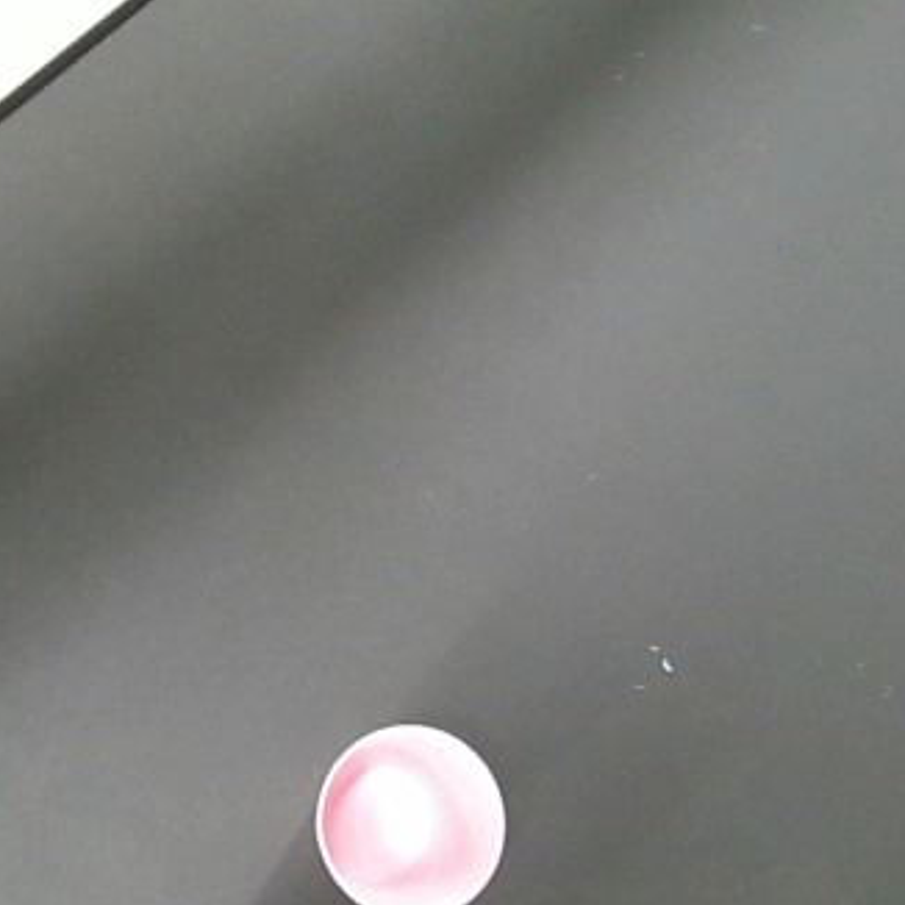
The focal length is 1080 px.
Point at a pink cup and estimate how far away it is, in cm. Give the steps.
Location: (412, 817)
Edge pixels: (317, 823), (503, 823)
Apparent size = 503 - 317 = 186 px
Real size ≈ 7.5 cm
Distance from the camera = focal length · real size / apparent size = 1080 · 7.5 / 186 = 43.5 cm
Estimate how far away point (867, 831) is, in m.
0.55
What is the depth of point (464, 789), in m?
0.44
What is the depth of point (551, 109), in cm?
60.5
